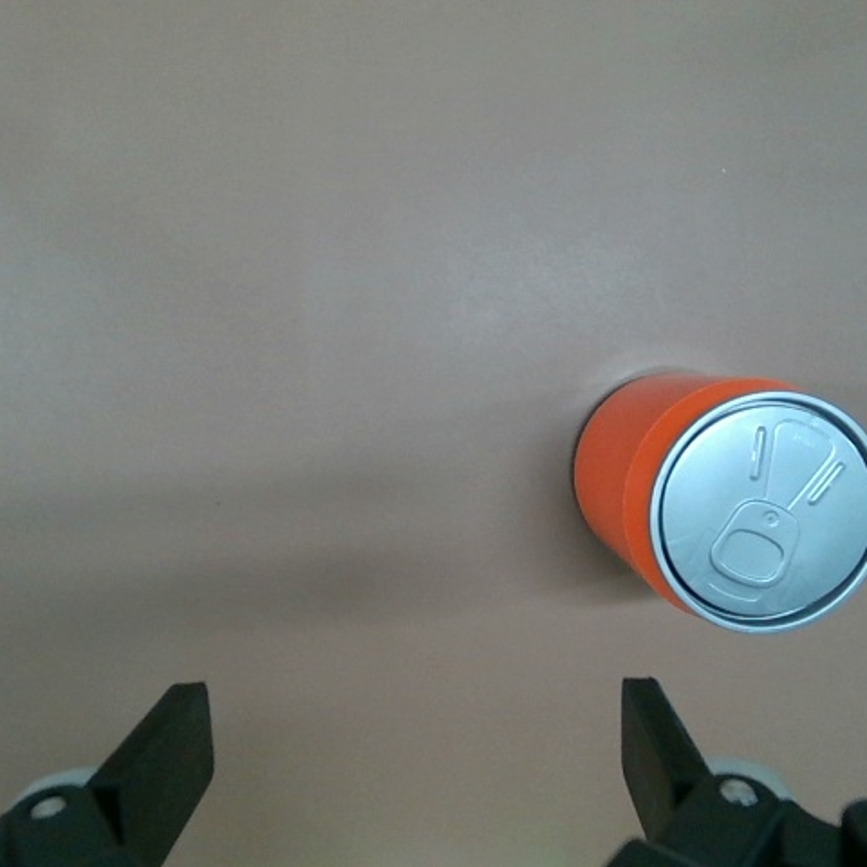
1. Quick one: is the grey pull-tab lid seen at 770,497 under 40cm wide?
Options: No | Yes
Yes
